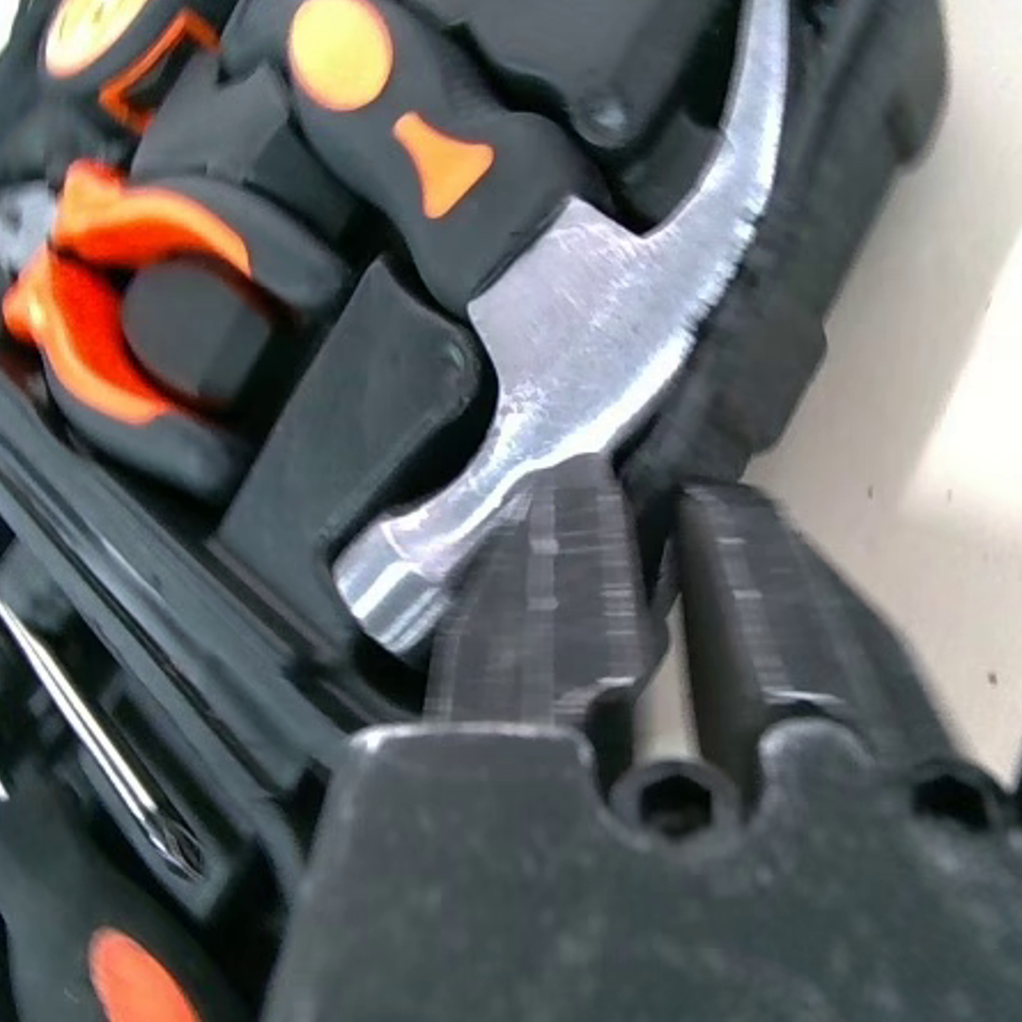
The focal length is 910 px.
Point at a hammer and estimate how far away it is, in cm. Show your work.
Position in the image: (589, 357)
Edges: (352, 612), (787, 78)
Size in the image = √((787 − 352)² + (612 − 78)²) = 689 px
Actual size ≈ 8.4 cm
Depth = focal length × actual size / size in the image = 910 × 8.4 / 689 = 11.1 cm
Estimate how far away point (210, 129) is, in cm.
16.3
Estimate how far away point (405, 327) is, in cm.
12.8
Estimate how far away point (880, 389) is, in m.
0.12
